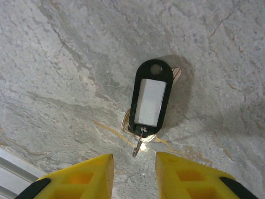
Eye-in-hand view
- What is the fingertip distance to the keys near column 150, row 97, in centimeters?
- 4 cm
